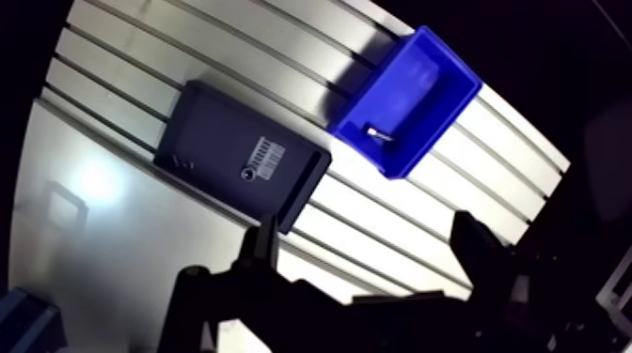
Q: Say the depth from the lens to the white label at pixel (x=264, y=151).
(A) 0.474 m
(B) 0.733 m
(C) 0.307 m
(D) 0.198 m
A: A
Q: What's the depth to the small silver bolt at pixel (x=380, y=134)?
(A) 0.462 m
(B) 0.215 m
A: A
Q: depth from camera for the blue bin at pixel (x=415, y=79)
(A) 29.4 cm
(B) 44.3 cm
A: B
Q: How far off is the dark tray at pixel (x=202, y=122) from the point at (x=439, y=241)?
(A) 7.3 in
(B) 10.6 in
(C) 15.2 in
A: C
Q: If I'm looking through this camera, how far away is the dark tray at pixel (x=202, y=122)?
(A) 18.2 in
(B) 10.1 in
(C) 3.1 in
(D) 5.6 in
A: A
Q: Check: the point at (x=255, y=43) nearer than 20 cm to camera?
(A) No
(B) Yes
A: A
